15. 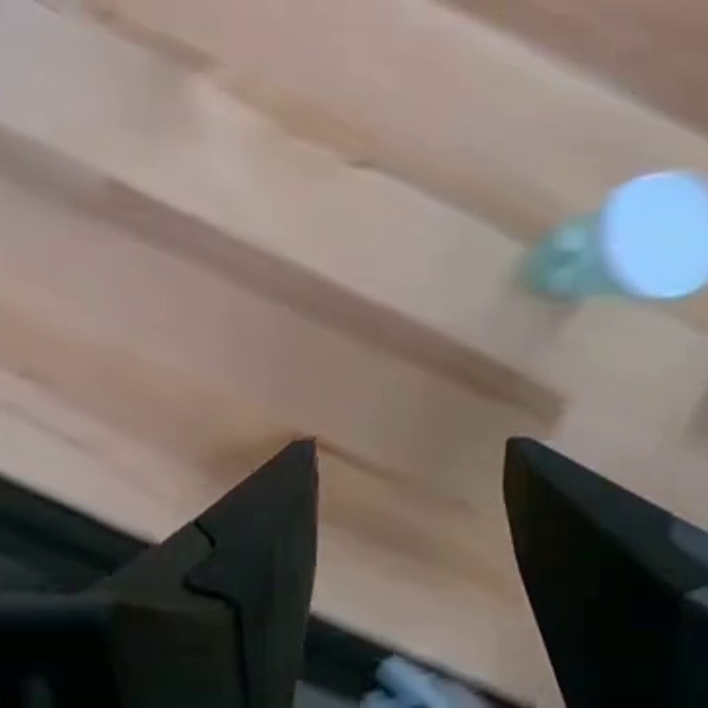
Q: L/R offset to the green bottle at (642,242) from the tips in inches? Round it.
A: Roughly 2 in to the right.
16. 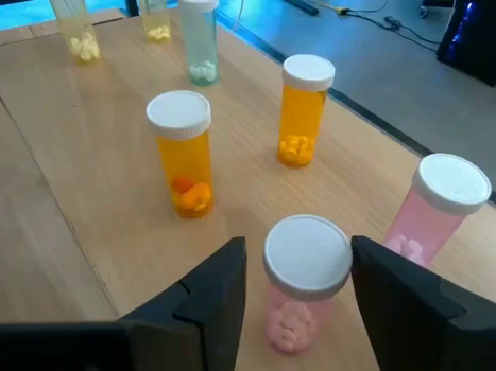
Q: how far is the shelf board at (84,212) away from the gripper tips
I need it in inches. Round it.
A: It's 5 in.
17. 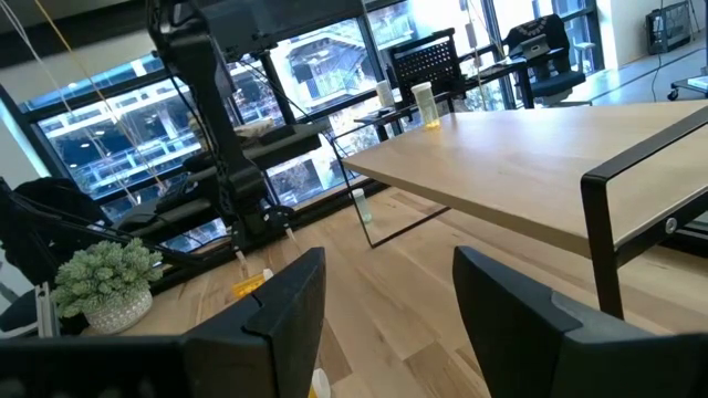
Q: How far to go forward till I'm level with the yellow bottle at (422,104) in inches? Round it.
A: 16 in more.
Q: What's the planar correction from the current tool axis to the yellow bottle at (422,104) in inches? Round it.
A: Approximately 3 in to the right and 0 in up.
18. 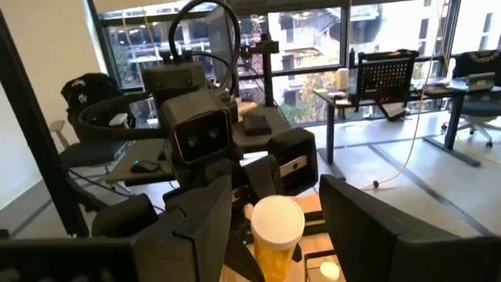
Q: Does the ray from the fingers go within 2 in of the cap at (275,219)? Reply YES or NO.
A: YES.
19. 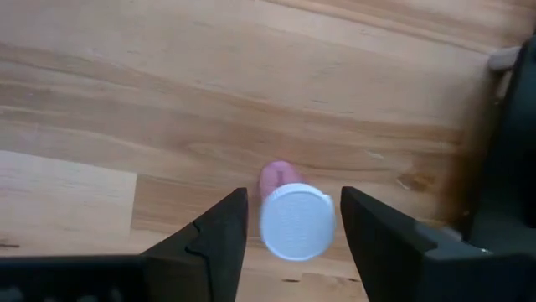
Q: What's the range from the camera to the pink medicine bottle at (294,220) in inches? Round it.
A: About 4 in.
